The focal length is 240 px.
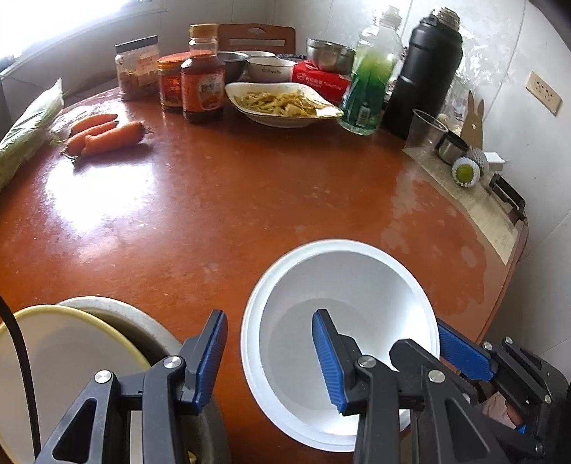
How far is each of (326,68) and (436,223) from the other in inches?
13.22

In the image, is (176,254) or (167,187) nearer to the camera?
(176,254)

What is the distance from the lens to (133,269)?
16.0cm

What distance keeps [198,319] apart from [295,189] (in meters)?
0.156

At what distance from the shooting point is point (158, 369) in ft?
0.214

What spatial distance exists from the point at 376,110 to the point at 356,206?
20.1 centimetres

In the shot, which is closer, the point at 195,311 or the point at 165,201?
the point at 195,311

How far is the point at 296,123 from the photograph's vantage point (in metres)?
0.320

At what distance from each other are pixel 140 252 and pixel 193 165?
0.395ft

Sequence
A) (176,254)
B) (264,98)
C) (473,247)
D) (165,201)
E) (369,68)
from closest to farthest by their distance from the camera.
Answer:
(176,254), (165,201), (473,247), (369,68), (264,98)

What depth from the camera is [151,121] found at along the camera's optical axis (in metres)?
0.312

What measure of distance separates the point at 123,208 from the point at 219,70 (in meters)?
0.221

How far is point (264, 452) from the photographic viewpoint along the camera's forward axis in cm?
9.9

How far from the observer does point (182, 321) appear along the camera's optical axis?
0.144m

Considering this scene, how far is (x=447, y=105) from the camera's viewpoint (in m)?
0.476

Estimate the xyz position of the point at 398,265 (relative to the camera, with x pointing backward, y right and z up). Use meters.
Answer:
(-0.131, 0.067, -0.018)

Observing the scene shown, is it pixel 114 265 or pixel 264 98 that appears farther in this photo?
pixel 264 98

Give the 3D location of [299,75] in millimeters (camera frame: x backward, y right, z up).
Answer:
(-396, 32, 304)

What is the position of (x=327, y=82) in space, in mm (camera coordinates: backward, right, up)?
(-381, 81, 279)

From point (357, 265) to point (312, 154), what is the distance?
0.201 metres

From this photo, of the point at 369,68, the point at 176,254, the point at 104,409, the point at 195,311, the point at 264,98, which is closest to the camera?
the point at 104,409

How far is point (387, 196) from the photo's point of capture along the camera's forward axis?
10.63 inches

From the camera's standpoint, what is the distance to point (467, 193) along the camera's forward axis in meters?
0.336
